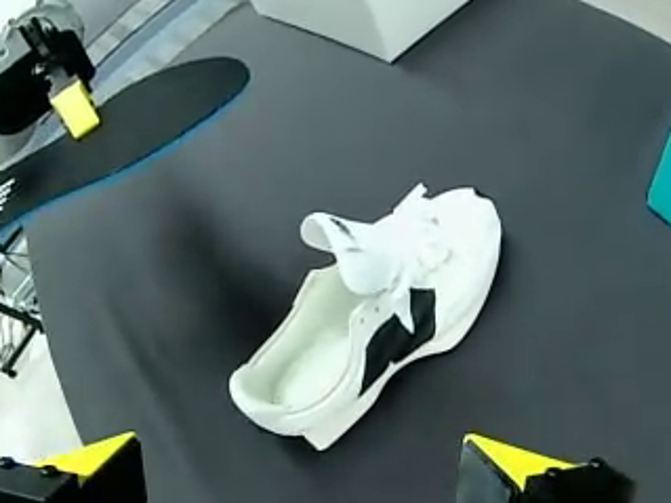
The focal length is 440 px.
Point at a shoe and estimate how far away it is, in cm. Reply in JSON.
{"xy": [404, 291], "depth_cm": 34.2}
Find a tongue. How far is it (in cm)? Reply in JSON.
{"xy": [367, 268], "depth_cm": 30.8}
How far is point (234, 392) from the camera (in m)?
0.330
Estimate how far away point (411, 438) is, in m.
0.373
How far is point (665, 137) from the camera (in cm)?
36.4
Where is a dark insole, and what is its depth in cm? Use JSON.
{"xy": [148, 116], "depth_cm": 26.7}
